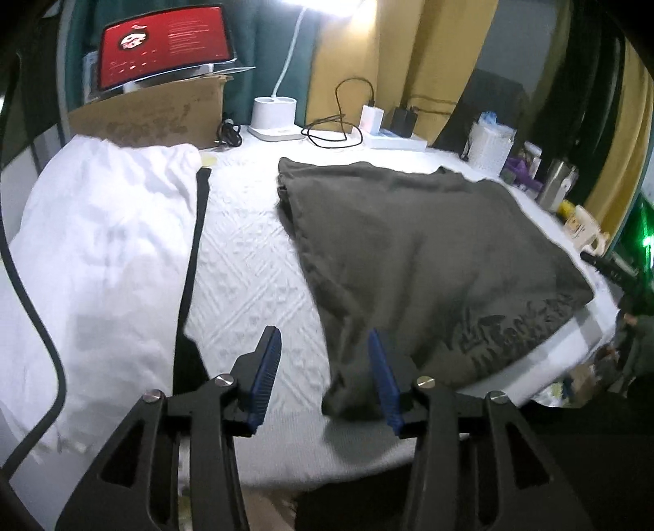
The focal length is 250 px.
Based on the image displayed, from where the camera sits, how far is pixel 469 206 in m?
0.360

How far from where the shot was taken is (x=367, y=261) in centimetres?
21.8

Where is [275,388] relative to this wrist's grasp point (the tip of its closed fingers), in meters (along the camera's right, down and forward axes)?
(-0.032, 0.043, 0.018)

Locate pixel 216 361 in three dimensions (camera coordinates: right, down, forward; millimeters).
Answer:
(-74, 62, 152)

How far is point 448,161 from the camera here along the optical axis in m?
0.516

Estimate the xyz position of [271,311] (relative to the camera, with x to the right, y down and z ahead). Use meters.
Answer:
(-0.041, 0.032, 0.187)

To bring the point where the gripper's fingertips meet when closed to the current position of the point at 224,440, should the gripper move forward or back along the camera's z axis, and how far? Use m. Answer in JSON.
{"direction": "back", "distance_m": 0.079}

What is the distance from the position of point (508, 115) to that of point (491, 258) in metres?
0.521

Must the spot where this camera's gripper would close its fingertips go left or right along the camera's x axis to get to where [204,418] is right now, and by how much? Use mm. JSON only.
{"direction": "left", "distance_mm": 34}

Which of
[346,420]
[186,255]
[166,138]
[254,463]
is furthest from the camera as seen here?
[166,138]

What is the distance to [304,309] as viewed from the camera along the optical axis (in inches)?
7.62

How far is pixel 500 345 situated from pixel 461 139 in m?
0.598

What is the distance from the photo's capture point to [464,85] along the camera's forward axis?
15.45 inches

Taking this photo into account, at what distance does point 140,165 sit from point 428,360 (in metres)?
0.365

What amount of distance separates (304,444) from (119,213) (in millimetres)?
252

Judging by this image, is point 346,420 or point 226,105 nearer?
point 346,420

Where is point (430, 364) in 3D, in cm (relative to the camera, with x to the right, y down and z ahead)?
(7.7, 6.9, 16.4)

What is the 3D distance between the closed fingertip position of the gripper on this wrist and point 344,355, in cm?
4.2

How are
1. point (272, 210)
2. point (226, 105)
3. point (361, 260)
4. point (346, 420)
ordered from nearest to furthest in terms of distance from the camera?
point (346, 420), point (361, 260), point (272, 210), point (226, 105)

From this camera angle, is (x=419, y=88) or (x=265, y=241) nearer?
(x=265, y=241)

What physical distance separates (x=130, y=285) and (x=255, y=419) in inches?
5.61

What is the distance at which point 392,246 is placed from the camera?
236 millimetres

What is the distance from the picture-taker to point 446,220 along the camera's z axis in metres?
0.317

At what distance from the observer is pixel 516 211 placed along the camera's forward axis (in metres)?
0.362

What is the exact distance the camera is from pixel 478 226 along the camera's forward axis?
322 millimetres

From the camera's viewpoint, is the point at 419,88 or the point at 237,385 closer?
the point at 237,385

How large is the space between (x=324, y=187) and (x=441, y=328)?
19.4 cm
